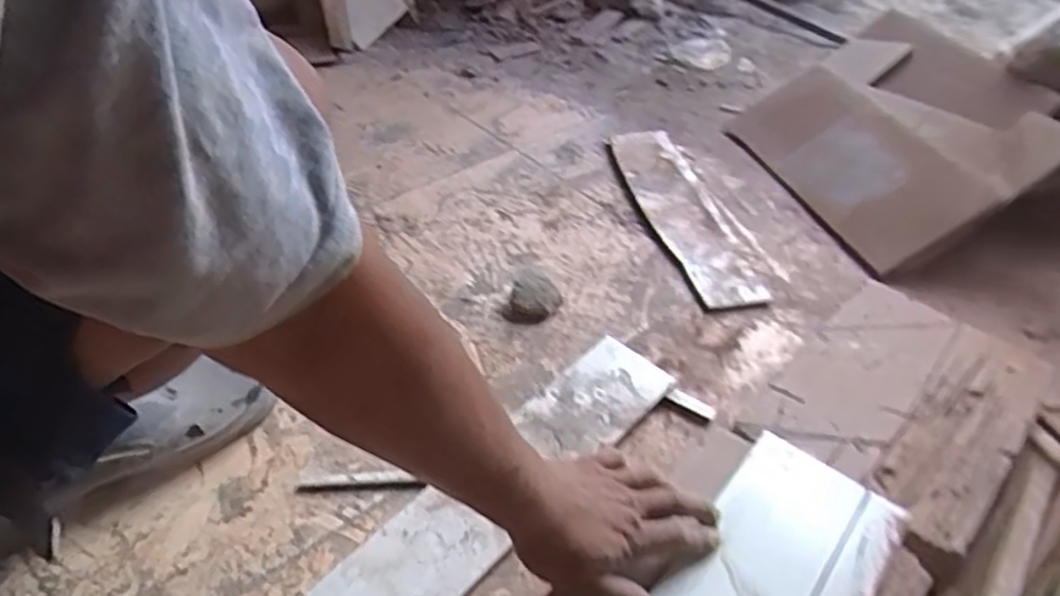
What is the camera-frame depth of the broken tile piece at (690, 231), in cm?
100.0
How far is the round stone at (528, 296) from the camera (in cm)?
84.0
